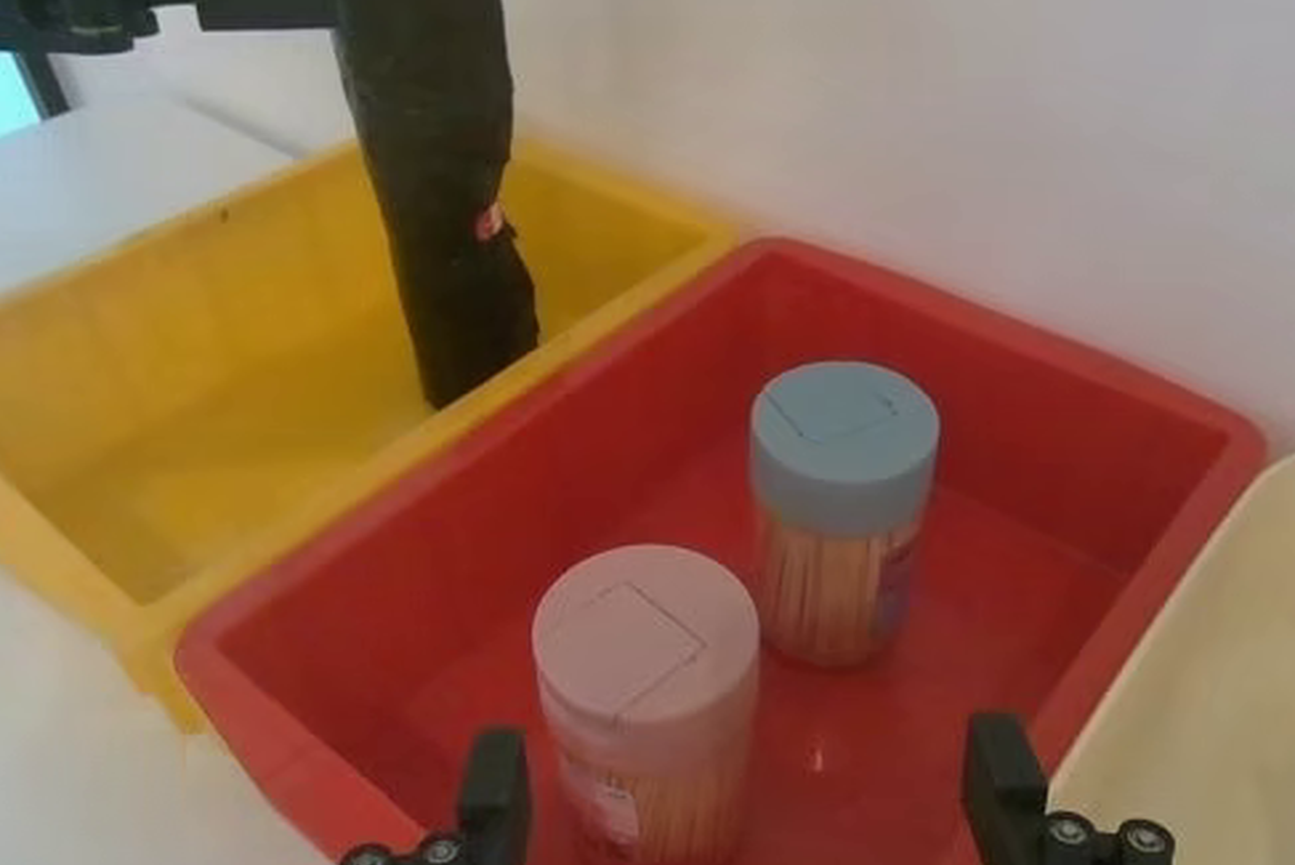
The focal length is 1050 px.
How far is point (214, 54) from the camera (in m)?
0.571
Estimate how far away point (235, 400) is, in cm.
41.5
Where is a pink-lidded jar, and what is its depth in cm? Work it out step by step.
Position in the image: (644, 711)
Edges: (546, 724), (759, 697)
Size in the image = √((759 − 546)² + (724 − 697)²) = 215 px
Real size ≈ 4.6 cm
Depth = focal length × real size ÷ size in the image = 1050 × 4.6 ÷ 215 = 22.5 cm
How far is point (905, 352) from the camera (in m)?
0.348
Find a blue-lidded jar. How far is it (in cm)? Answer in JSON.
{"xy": [844, 507], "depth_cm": 26.6}
